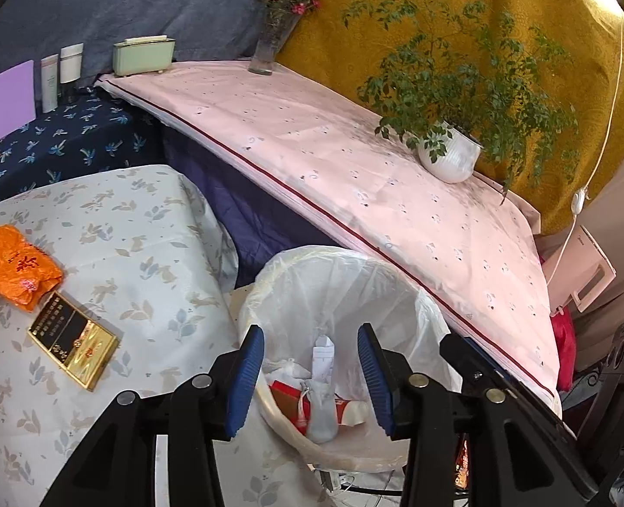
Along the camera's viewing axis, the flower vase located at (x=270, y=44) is 76 cm out.
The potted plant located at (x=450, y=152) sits 53 cm from the camera.
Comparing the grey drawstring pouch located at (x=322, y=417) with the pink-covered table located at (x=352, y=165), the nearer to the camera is the grey drawstring pouch.
